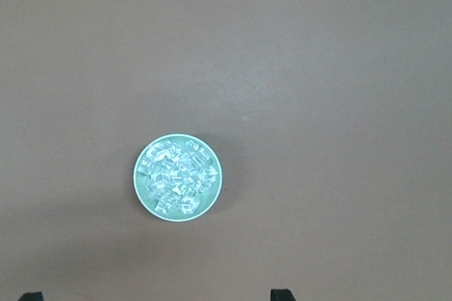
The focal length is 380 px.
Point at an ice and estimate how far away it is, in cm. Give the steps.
Pixel: (178, 179)
Edges: (161, 141), (196, 210)
Size in the image = √((196 - 161)² + (210 - 141)²) = 77 px
True size ≈ 12.0 cm
Distance = focal length × true size / size in the image = 380 × 12.0 / 77 = 59.2 cm
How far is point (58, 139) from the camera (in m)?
0.631
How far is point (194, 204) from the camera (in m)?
0.600
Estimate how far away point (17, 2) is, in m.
0.615
